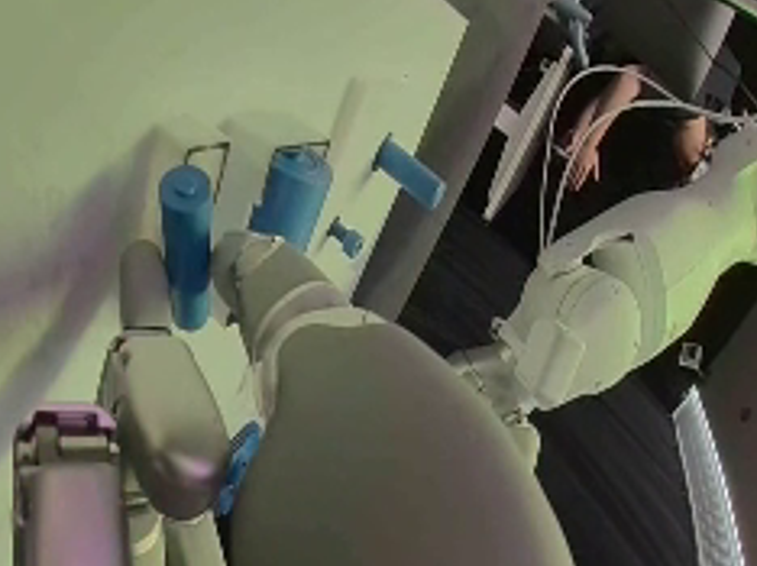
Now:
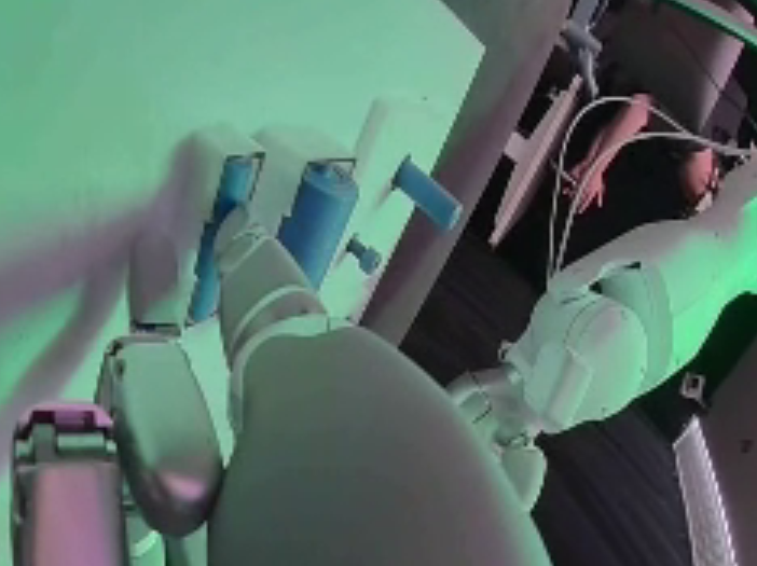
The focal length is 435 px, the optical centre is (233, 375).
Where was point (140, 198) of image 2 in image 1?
[104, 197]
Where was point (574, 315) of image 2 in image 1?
[565, 289]
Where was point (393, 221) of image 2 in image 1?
[376, 202]
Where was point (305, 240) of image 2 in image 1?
[278, 228]
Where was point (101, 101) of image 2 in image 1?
[56, 104]
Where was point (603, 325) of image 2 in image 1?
[595, 299]
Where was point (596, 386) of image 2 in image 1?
[589, 360]
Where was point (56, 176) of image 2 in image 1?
[15, 182]
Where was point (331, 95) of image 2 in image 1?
[303, 78]
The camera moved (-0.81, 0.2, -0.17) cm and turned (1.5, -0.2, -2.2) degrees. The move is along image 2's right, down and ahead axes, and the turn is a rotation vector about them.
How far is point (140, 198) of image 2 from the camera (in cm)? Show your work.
Match in image 1: (104, 197)
Lens distortion: too large to triangulate
Estimated depth ≈ 12.1 cm
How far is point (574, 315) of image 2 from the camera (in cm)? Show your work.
Match in image 1: (565, 289)
Lens distortion: too large to triangulate
Estimated depth ≈ 29.5 cm
